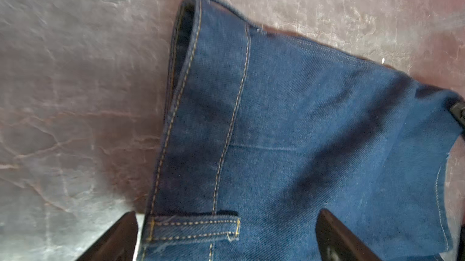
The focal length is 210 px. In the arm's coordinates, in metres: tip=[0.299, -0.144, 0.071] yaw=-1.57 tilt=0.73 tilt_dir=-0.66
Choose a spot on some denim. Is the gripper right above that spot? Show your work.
Denim: at (298, 129)
Going straight down, the gripper lands at: (201, 203)
Offset right in the picture: about 0.091 m
Offset up in the picture: about 0.037 m
Picture right, in the arm's axes = (cos(yaw), sin(yaw)) = (cos(-1.57), sin(-1.57)) = (0.001, -1.000)
Picture up, in the arm's axes = (-sin(yaw), cos(yaw)) = (1.000, 0.001)
Move = offset right * picture right + offset up * picture up = 0.091 * (0.001, -1.000) + 0.037 * (1.000, 0.001) = (0.037, -0.091) m
New position = tip + move = (0.299, -0.144) + (0.037, -0.091) = (0.336, -0.235) m
Distance to move = sqrt(0.037^2 + (-0.091)^2) = 0.098 m
Lined up (within 0.02 m)? 0.098 >= 0.02, so no
